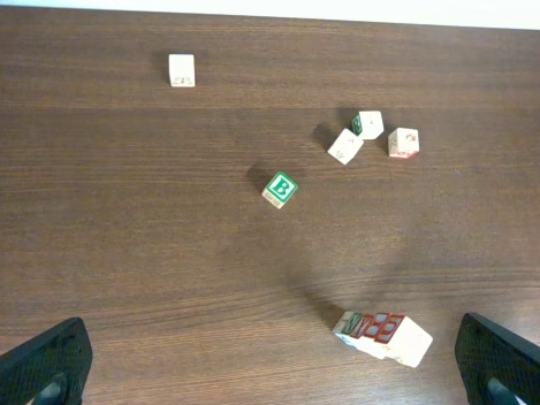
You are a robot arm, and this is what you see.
The surface at (174,143) — depth (inches)? Format: JSON
Answer: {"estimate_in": 19.0}
The surface at (121,367) — depth (inches)? Format: JSON
Answer: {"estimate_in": 16.1}
The surface at (355,211) — depth (inches)? Format: JSON
Answer: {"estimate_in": 19.6}
The surface at (360,380) — depth (inches)? Format: JSON
Answer: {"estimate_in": 17.6}
The surface at (174,58) — depth (inches)? Format: JSON
Answer: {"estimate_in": 18.7}
The surface at (502,315) — depth (inches)? Format: JSON
Answer: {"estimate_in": 19.5}
